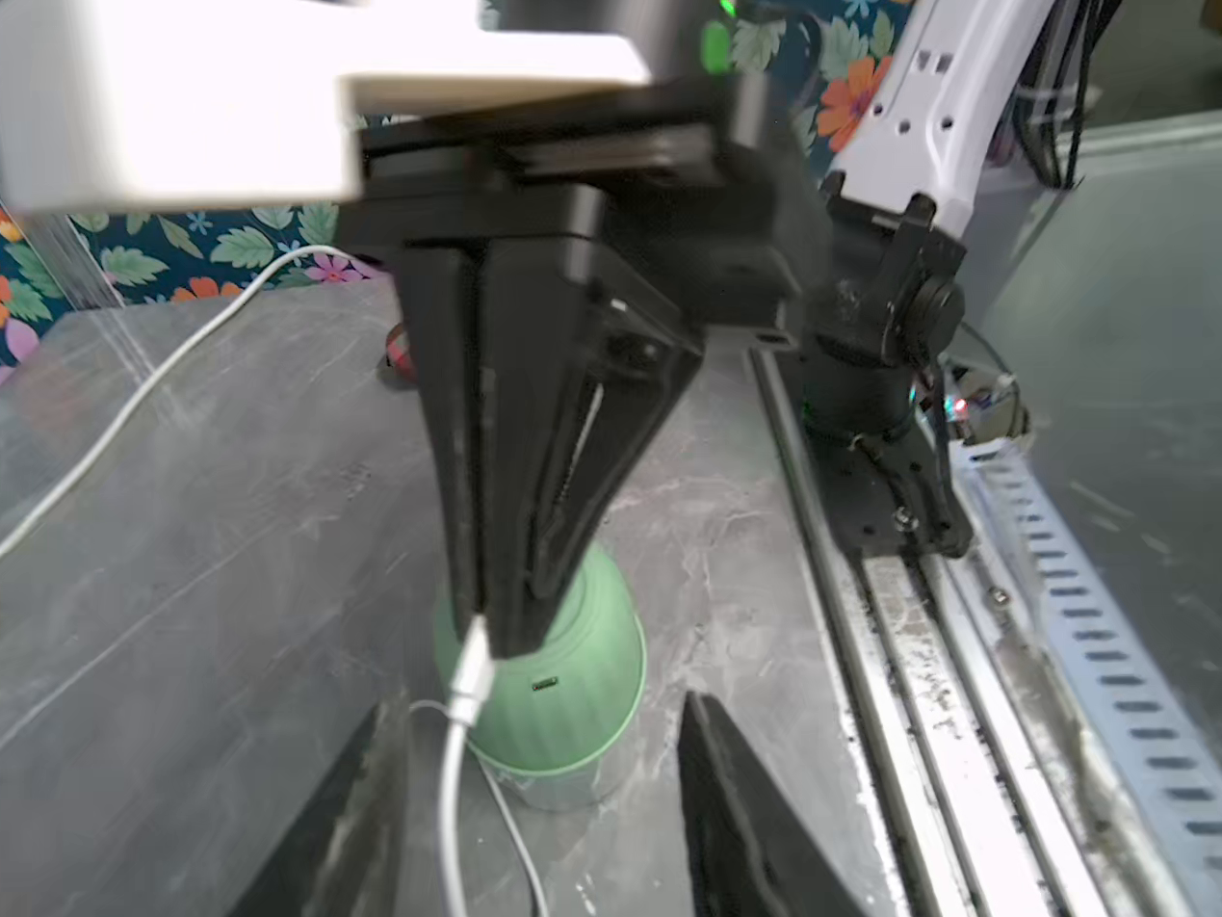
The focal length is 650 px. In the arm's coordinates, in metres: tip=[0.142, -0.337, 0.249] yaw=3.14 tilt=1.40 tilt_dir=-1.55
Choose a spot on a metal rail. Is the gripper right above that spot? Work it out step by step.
Metal rail: pixel (954, 682)
Spot straight below the gripper: below the image
Offset right in the image ~ 0.166 m
Offset up in the image ~ 0.118 m
Image right, in the arm's axes = (cos(yaw), sin(yaw)) = (cos(3.14), sin(3.14)) = (-1.000, 0.002)
Image up, in the arm's axes = (-sin(yaw), cos(yaw)) = (-0.002, -1.000)
Move = offset right * image right + offset up * image up = 0.166 * (-1.000, 0.002) + 0.118 * (-0.002, -1.000) = (-0.166, -0.118) m
New position = tip + move = (0.142, -0.337) + (-0.166, -0.118) = (-0.024, -0.455) m
Length of the move = sqrt((-0.166)**2 + (-0.118)**2) = 0.204 m
Lined up (within 0.02 m)? 0.204 >= 0.02, so no
